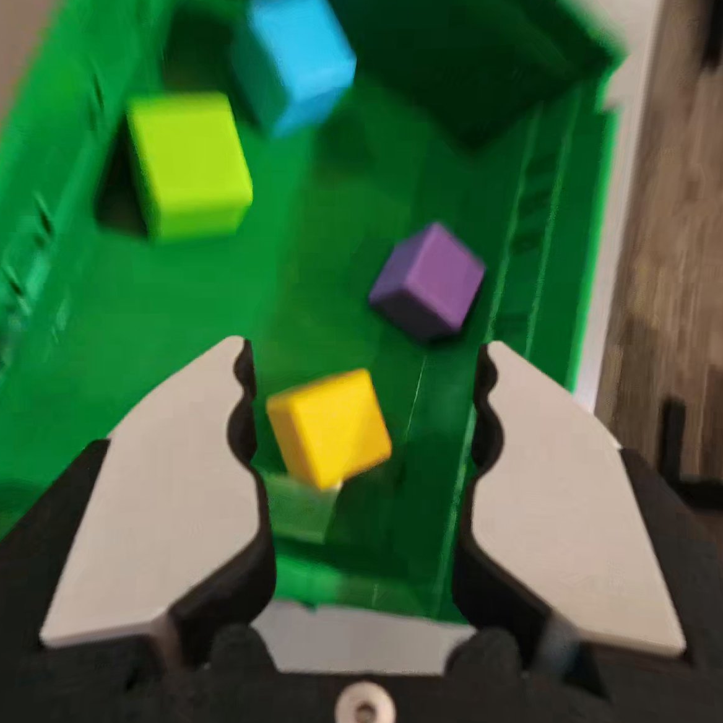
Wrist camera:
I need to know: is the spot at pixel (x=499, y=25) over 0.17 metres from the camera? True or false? true
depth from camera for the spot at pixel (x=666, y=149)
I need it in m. 1.675 metres
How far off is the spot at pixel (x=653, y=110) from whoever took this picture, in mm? 1654 millimetres
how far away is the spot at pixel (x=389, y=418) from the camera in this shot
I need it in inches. 11.3 inches
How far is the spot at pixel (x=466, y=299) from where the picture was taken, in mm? 266 millimetres
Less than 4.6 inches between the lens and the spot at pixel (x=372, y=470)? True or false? false
